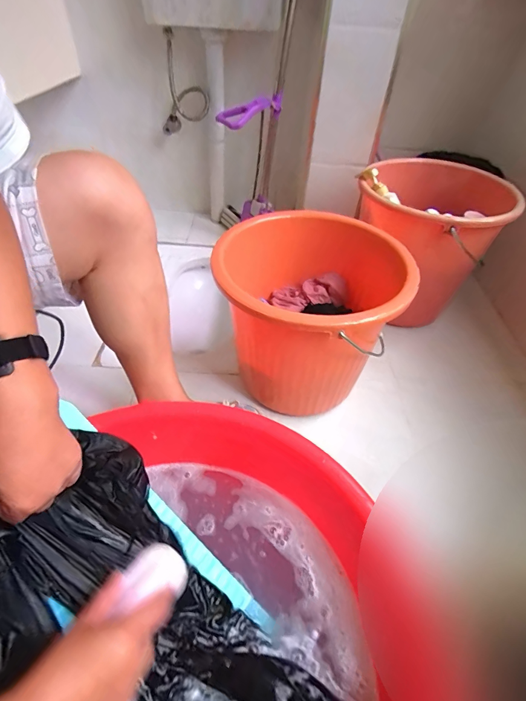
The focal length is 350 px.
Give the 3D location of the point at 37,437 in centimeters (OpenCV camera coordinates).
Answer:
(-21.1, 8.1, 33.0)

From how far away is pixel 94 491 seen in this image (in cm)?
42.6

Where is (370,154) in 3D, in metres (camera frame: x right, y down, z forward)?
(0.328, -0.596, 1.068)

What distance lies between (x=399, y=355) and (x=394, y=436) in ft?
0.744

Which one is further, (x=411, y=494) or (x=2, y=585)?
(x=411, y=494)

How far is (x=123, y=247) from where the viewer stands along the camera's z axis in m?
0.427

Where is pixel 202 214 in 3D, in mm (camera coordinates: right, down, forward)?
(-222, -498, 1284)

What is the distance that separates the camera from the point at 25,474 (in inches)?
12.83

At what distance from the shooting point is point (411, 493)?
26.48 inches

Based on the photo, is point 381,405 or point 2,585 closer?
point 2,585

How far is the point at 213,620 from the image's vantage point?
431 millimetres

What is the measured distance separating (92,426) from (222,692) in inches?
13.62

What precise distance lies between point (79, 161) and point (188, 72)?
782 mm

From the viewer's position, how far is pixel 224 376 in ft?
2.729

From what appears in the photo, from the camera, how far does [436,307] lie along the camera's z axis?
850 millimetres

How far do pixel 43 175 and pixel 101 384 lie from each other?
51.5 centimetres

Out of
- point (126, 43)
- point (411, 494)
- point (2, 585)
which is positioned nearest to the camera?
point (2, 585)

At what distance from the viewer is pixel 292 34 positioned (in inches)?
33.39

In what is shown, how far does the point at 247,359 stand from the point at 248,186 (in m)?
0.896

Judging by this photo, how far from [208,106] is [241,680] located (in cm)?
121.7

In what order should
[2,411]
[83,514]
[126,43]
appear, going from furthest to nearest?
[126,43], [83,514], [2,411]

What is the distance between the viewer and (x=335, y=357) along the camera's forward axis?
2.006ft

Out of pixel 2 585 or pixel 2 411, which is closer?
pixel 2 411
